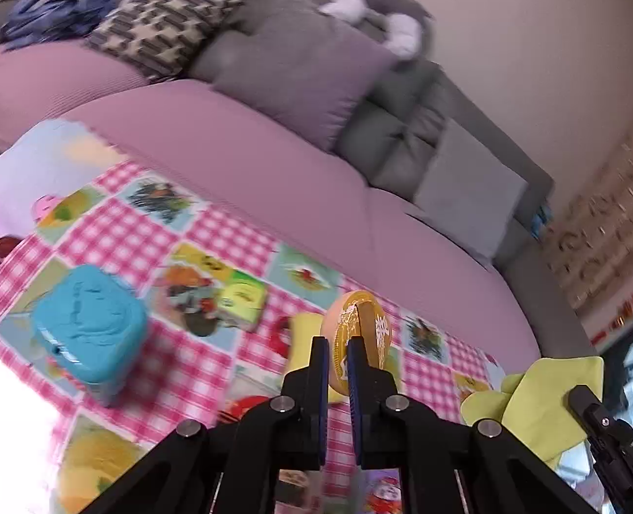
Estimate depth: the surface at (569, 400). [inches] 5.0 inches.
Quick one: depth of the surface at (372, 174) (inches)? 40.4 inches.
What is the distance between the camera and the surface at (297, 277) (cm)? 44.6 centimetres.
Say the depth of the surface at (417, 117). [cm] 100.3 centimetres.
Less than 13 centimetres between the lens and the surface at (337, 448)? No.
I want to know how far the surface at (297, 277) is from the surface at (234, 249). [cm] 10.2 centimetres.
